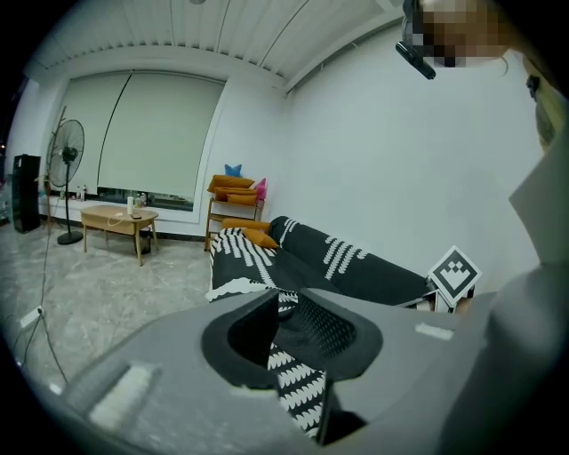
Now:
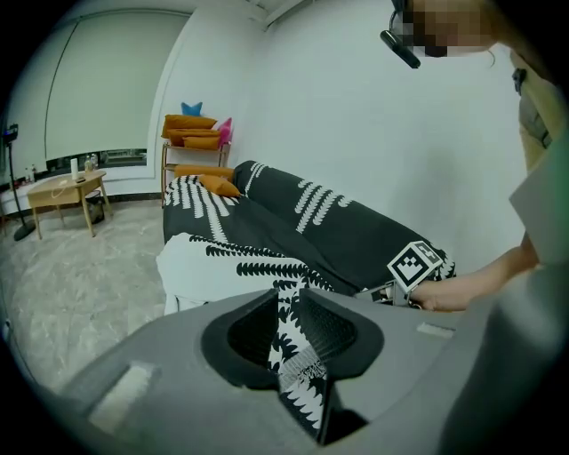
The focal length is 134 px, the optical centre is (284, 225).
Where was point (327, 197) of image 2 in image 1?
[348, 251]
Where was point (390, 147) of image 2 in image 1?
[394, 210]
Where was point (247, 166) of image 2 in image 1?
[281, 221]
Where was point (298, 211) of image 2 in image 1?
[326, 262]
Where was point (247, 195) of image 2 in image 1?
[282, 246]
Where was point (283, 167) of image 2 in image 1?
[311, 224]
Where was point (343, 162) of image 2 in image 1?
[359, 223]
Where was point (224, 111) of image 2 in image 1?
[259, 171]
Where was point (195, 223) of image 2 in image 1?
[247, 271]
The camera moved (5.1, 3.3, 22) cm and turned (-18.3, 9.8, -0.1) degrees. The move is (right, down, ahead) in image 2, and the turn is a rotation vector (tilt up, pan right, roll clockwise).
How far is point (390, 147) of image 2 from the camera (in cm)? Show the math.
Same point in image 1: (394, 210)
Lens distortion: too large to triangulate
Depth ≈ 41.1 cm
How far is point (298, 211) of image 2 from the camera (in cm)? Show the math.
Same point in image 1: (326, 262)
Lens distortion: small
Without the rotation = (326, 262) rotated by (18.3, -9.8, 0.1) degrees = (301, 218)
Parallax in y = 218 − 211 = 7 px, too small to triangulate
Depth ≈ 68.2 cm
